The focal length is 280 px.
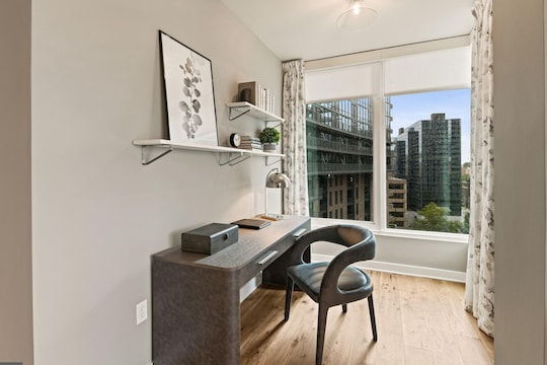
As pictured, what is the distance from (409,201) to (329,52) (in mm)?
2053

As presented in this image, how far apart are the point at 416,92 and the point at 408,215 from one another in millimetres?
1444

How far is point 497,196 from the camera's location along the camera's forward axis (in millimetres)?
1121

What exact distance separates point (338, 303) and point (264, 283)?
1.28m

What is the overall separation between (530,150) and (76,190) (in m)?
1.75

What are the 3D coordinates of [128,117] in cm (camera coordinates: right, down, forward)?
(-79, -36, 150)

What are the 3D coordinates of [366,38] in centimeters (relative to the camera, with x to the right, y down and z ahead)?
(101, -158, 292)

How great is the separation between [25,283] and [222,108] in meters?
1.69

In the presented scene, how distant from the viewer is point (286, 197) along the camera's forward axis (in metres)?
3.63

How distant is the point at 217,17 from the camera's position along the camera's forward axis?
7.34 ft

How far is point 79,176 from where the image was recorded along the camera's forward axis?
127 cm

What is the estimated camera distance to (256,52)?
9.61 ft

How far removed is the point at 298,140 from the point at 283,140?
0.20m

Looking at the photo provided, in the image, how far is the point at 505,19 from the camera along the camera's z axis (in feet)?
3.24

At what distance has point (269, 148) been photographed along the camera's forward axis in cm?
285

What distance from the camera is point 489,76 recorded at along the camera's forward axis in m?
2.11

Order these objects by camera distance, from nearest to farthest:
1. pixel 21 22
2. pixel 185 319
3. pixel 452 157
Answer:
1. pixel 21 22
2. pixel 185 319
3. pixel 452 157

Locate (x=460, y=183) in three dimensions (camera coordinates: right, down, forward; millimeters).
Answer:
(2075, -2, 3045)

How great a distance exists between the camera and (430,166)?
3167 mm

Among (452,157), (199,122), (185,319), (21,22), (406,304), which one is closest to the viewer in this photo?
(21,22)

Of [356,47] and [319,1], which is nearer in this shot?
[319,1]

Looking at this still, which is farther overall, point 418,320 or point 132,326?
point 418,320

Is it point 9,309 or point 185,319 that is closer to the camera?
point 9,309
